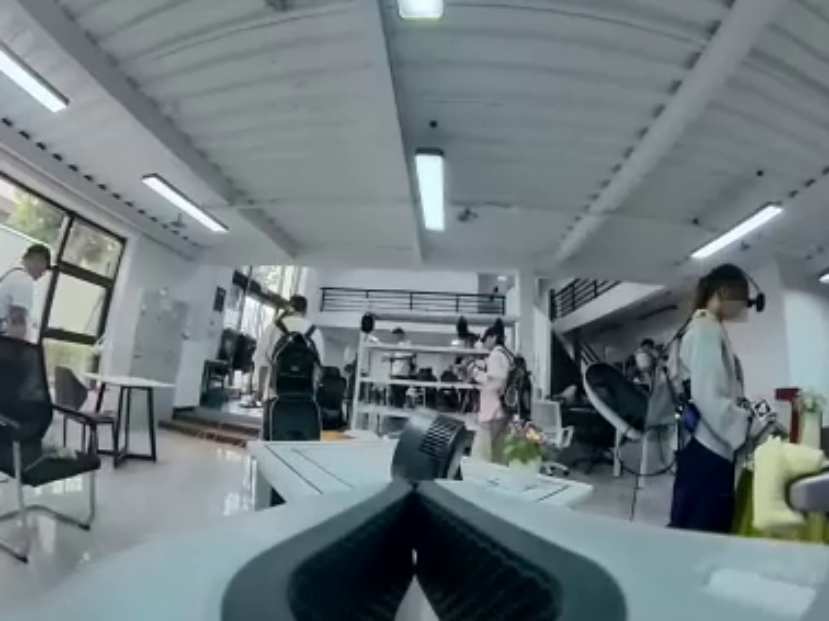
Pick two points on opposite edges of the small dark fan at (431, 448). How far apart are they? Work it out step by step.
Real size: about 10.5 cm
Opposite edges: (395, 448), (461, 448)
Apparent size = 461 - 395 = 66 px
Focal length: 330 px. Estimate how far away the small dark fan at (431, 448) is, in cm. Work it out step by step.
Distance = focal length * real size / apparent size = 330 * 10.5 / 66 = 52.5 cm
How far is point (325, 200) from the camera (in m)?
3.34
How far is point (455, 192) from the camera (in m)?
3.11
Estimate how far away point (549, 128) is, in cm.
213.9
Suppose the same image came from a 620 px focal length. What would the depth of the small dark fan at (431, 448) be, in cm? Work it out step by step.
Distance = focal length * real size / apparent size = 620 * 10.5 / 66 = 98.6 cm
